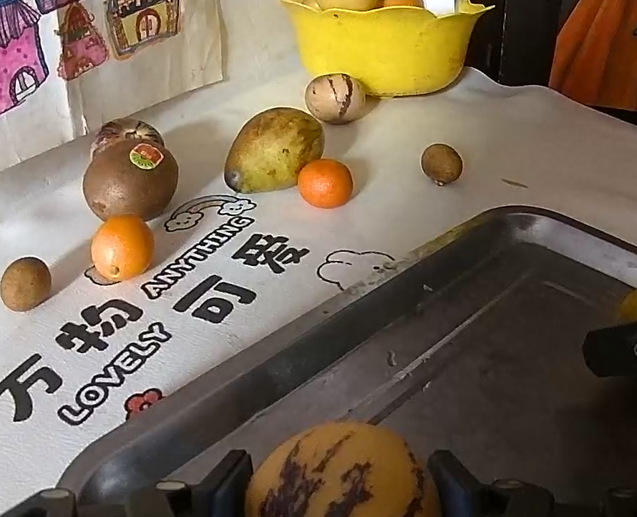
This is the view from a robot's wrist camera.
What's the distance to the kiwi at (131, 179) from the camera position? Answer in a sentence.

It's 29.3 cm away.

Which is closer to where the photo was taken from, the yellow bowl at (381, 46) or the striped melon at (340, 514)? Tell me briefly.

The striped melon, by the look of it.

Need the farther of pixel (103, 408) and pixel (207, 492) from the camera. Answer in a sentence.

It's pixel (103, 408).

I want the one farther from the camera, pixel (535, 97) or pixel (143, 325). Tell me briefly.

Pixel (535, 97), I'd say.

